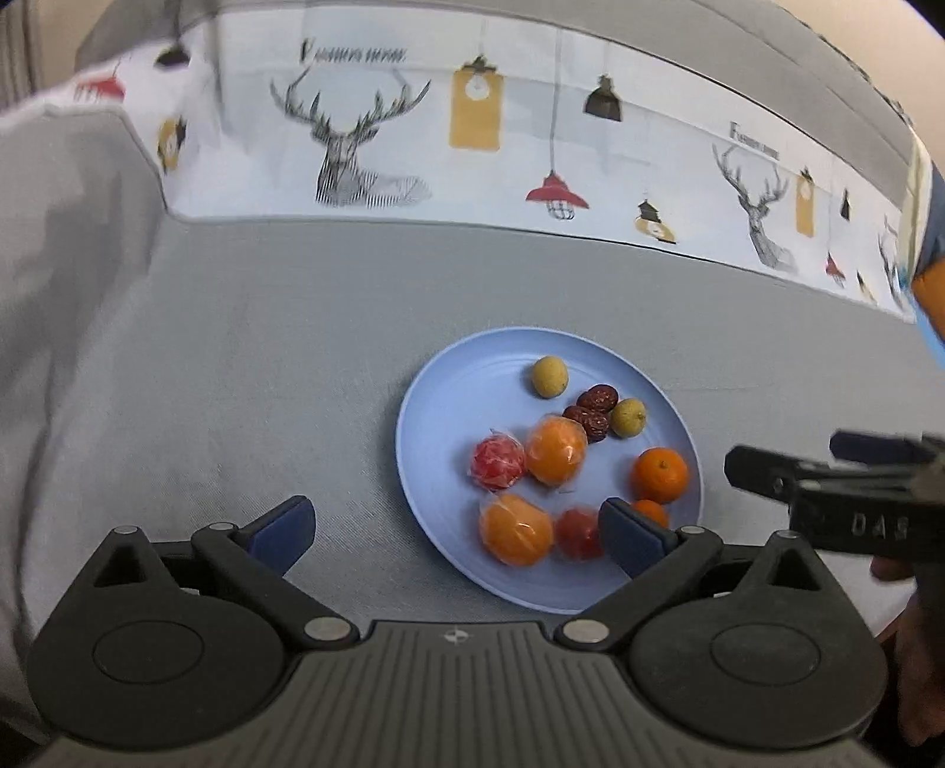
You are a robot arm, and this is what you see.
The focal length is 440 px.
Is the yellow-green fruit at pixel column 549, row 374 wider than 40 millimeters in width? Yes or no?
No
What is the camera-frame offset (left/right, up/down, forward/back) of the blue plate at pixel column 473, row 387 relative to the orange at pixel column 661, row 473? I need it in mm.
115 millimeters to the left, 53 millimeters up, 48 millimeters forward
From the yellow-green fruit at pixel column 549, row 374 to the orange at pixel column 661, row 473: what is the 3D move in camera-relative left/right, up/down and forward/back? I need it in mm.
63 millimeters to the right, 62 millimeters down, 47 millimeters back
